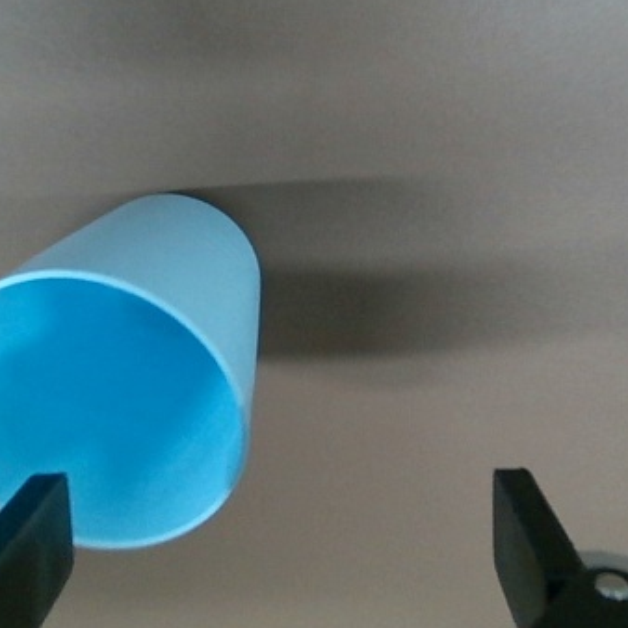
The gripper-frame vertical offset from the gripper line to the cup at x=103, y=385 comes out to 0.004 m up.
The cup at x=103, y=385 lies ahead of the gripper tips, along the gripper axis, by 0.050 m.
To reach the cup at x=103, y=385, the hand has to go left.
